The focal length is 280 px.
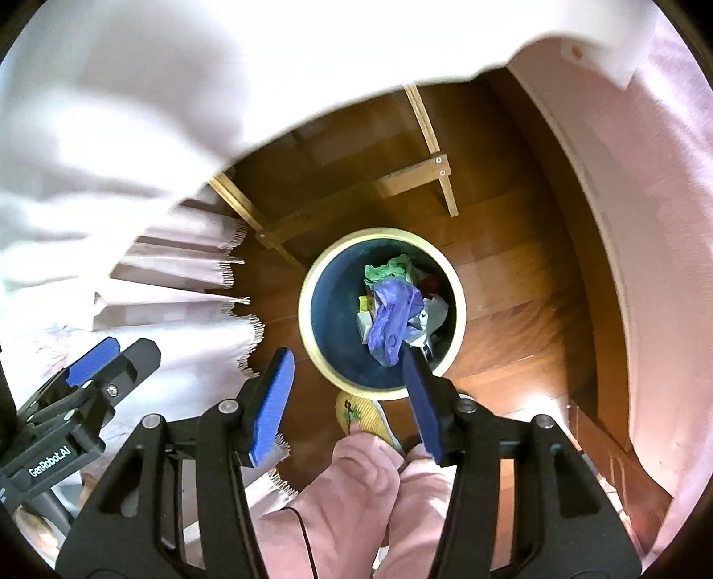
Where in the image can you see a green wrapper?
(387, 269)

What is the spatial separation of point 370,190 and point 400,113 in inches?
13.70

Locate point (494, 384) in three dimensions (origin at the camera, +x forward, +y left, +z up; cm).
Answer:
(50.6, -31.6, -23.4)

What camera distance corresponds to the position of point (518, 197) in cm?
50.0

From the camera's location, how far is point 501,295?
512 mm

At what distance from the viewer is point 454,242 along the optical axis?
1.826 feet

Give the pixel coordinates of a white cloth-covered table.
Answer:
(133, 88)

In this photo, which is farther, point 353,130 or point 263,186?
point 263,186

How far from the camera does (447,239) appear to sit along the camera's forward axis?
56.2cm

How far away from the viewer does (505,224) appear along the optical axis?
51.3 cm

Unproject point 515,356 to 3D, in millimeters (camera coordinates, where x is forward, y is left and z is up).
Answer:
(492, -355, -169)

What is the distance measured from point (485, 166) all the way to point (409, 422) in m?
0.62

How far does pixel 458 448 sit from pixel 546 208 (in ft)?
1.99

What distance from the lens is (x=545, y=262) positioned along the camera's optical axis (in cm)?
47.5

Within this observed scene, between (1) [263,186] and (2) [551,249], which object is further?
(1) [263,186]

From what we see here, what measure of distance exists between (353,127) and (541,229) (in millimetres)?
545

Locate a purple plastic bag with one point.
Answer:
(394, 316)

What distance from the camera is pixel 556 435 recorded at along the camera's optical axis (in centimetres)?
5.3

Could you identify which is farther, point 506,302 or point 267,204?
point 267,204

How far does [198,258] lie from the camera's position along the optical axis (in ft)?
1.88
